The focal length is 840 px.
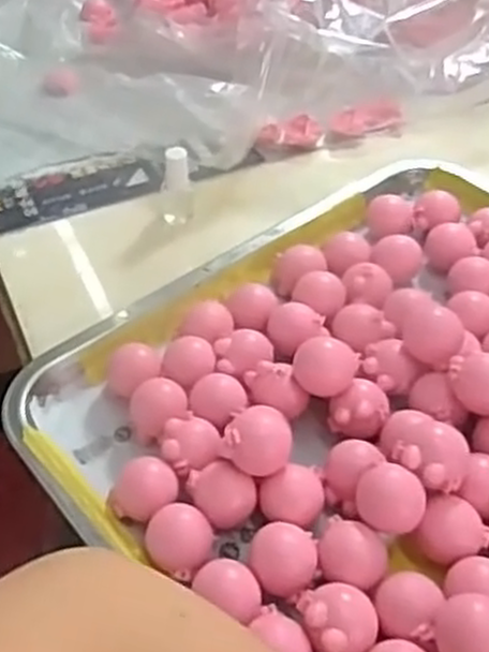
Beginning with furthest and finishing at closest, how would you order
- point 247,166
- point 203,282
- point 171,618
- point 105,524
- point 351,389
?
point 247,166 > point 203,282 > point 351,389 > point 105,524 > point 171,618

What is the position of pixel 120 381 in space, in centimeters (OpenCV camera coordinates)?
(-6.7, 2.9, 45.2)

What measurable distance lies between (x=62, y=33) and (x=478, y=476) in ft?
1.781

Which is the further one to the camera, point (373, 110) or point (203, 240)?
point (373, 110)

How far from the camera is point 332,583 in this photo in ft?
1.215

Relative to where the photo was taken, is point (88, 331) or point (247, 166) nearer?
point (88, 331)

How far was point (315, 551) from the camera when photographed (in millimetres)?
384

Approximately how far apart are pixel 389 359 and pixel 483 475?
0.077m

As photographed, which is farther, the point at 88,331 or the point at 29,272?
the point at 29,272

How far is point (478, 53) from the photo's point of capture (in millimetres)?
610

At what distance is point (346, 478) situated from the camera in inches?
16.11

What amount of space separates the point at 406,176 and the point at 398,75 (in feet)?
0.227

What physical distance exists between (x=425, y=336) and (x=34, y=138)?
1.215 ft

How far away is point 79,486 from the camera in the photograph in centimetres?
40.5

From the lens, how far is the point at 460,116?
0.661m

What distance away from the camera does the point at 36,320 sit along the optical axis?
1.656ft

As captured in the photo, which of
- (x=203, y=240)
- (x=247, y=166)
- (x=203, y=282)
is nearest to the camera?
(x=203, y=282)

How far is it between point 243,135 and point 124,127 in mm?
101

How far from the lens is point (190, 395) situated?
441 millimetres

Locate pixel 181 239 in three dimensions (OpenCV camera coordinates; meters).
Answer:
(-0.042, -0.058, 0.561)

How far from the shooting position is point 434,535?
387mm

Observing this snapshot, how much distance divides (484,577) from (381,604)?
0.145ft

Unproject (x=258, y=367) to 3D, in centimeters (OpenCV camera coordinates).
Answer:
(0.7, 2.1, 44.8)
